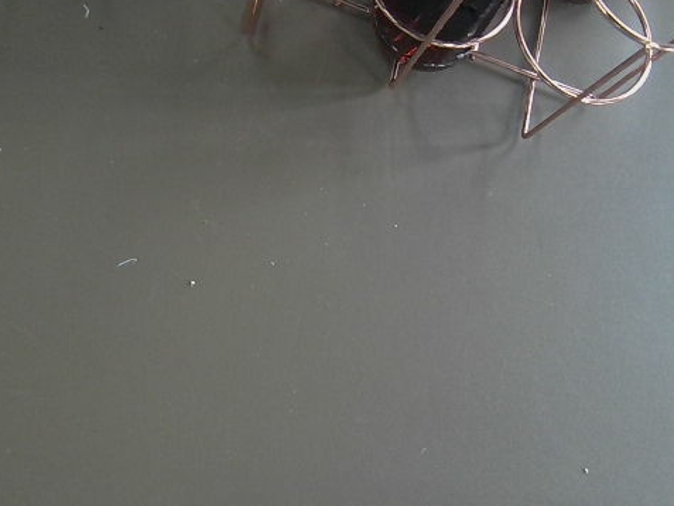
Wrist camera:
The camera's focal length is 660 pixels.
Input: Find the distance between the surface at <300, 139> and the camera.
Output: 14.6 inches.
Input: How far into the scene is the surface at <320, 450>, counting from the camera?
Output: 13.4 inches.
Input: Camera distance of the surface at <423, 37>?
Output: 13.2 inches.
